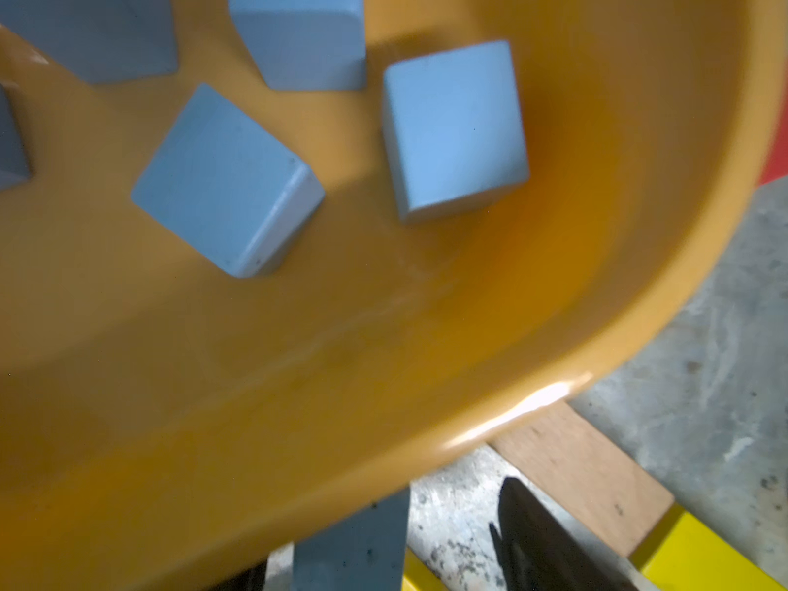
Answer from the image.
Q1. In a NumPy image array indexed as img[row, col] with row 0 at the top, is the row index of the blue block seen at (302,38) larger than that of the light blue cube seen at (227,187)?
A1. no

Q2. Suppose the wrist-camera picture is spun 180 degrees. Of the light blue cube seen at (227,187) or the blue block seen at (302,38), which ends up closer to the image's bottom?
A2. the blue block

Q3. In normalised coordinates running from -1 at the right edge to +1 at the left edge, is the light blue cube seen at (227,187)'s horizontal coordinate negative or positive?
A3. positive

